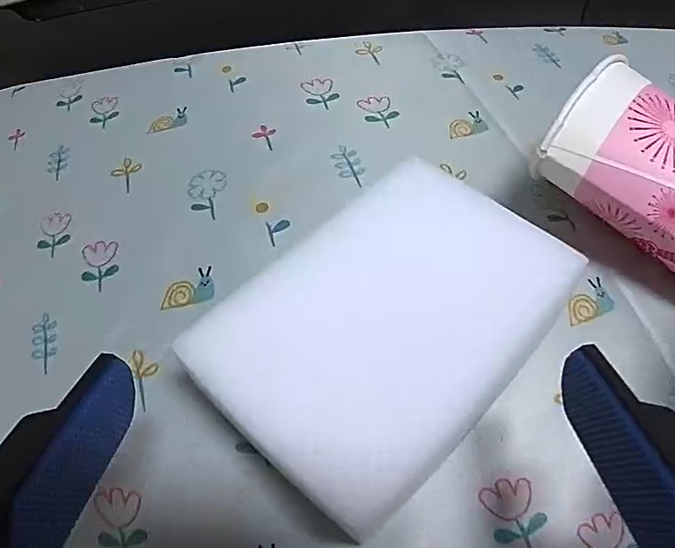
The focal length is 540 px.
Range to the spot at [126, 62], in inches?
Estimated at 11.9 in.
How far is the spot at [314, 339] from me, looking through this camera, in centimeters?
It's 13.4 cm away.
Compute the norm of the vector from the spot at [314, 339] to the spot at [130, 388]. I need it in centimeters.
It comes to 4.6 cm.
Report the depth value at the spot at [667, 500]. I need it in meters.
0.068 m.
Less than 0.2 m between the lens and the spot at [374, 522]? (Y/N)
Y
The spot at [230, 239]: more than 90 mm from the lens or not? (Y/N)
Y
